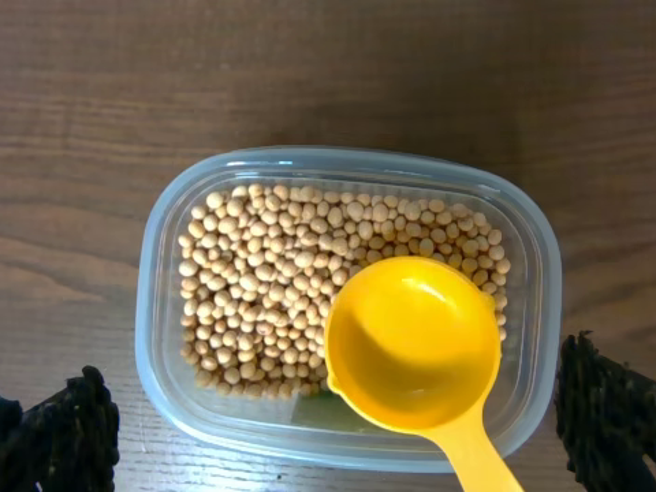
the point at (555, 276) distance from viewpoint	17 cm
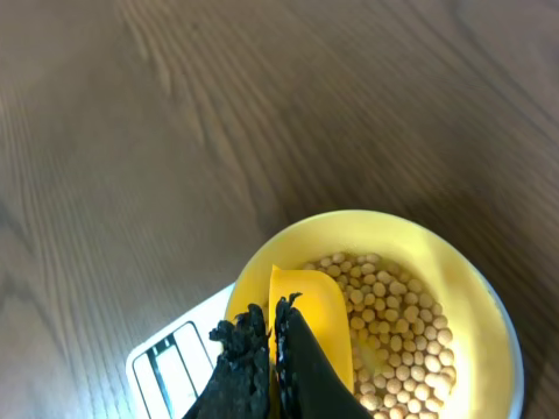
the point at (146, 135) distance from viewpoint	35 cm
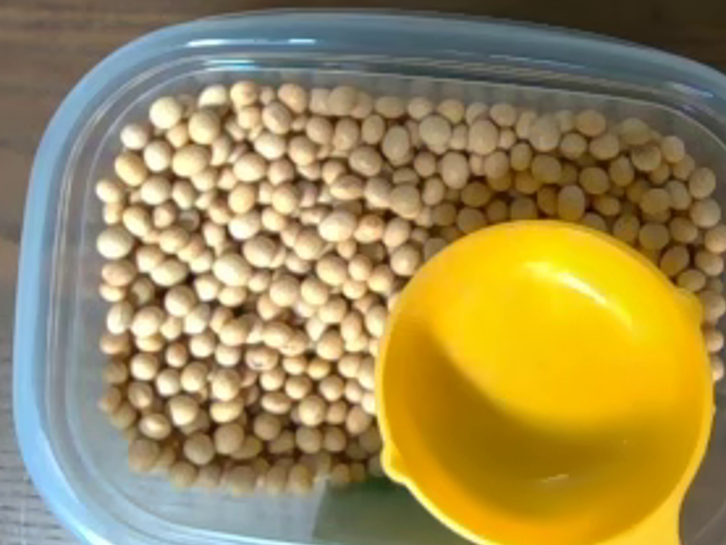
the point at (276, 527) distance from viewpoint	19 cm
